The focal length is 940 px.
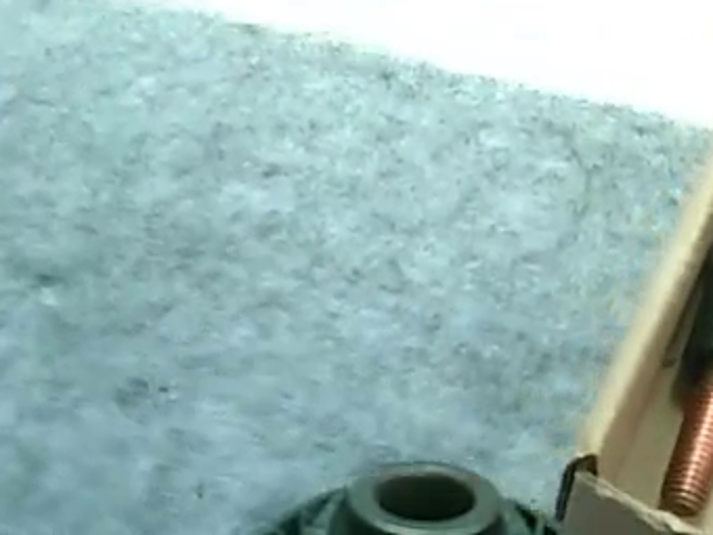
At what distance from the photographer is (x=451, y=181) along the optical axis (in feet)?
0.773

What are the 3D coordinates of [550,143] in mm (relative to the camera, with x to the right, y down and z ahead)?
(49, -32, 239)

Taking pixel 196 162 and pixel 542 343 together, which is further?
pixel 196 162

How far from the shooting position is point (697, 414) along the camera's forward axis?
0.184 metres

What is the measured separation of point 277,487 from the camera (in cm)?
19.5

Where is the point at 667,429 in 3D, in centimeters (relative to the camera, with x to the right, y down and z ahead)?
(6.5, 3.4, 19.2)

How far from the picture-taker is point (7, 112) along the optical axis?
260mm

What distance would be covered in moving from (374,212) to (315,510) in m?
0.119

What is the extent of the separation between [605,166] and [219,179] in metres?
0.096

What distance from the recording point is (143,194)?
0.242 m

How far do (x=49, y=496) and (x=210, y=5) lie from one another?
145 mm

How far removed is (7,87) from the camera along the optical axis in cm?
26.6

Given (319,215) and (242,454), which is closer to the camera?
(242,454)

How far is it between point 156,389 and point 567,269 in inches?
3.79

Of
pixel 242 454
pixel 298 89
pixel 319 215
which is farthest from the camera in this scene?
pixel 298 89

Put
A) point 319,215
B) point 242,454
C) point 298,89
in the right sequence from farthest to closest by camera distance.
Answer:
point 298,89 > point 319,215 > point 242,454

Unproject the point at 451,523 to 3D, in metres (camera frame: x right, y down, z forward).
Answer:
(0.011, 0.030, 0.110)

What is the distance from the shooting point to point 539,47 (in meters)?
0.259

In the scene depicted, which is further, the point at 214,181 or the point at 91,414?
the point at 214,181

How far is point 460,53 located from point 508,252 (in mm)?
66

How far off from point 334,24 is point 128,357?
0.111m

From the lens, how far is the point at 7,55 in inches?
10.72

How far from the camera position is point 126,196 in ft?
0.793
